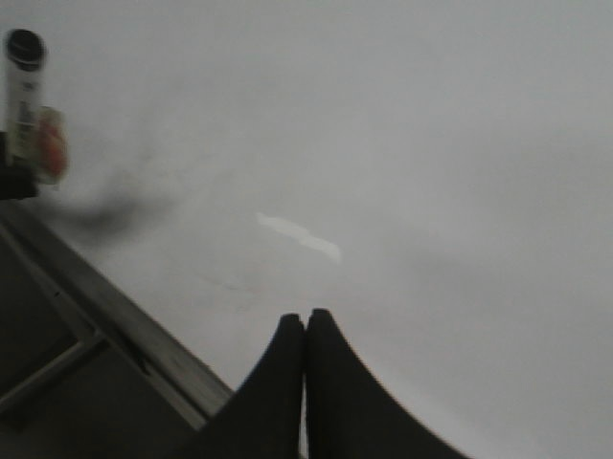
Q: Is the camera more than 50 centimetres away from the spot at [481, 22]?
A: No
Q: Say the depth of the board at pixel [431, 172]. I need it in cm. Leave out the unit.
A: 21.9
Q: How far away from the viewer does the spot at [474, 198] sit? I need it in cm. Leave out the unit.
A: 20.8
Q: From where the camera is, is the spot at [272, 315] the more distant one compared to the spot at [390, 280]?
A: Yes
Q: From this vantage point, how far off is the spot at [445, 102]? I need it in cm. Leave out the unit.
A: 21.9
Q: How far do you reckon the board at pixel [431, 172] is from the spot at [390, 280]? I need it in cm. Leave out the unit.
A: 5.5
Q: what is distance of the spot at [419, 230] to the camera
I need it in cm. Leave out the unit.
A: 22.0
Q: I want to know how far the spot at [530, 93] is from the camera. I need it in cm. Leave out the unit.
A: 20.1
